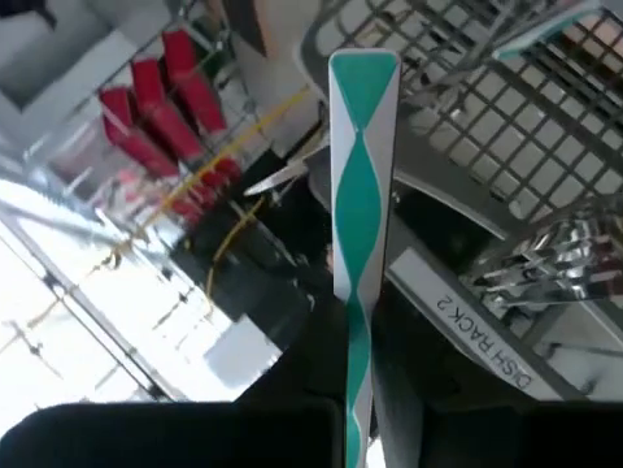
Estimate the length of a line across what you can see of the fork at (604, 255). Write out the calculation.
Actual size ≈ 3.9 cm
Endpoints: (596, 198), (610, 295)
Apparent size = sqrt((610 - 596)^2 + (295 - 198)^2) = 98 px
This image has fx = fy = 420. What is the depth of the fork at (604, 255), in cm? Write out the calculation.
Distance from the camera = focal length * actual size / apparent size = 420 * 3.9 / 98 = 16.7 cm
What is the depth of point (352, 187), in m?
0.09
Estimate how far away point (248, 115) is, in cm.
407.3
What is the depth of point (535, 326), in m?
2.38
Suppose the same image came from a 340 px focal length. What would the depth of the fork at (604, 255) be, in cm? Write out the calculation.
Distance from the camera = focal length * actual size / apparent size = 340 * 3.9 / 98 = 13.5 cm
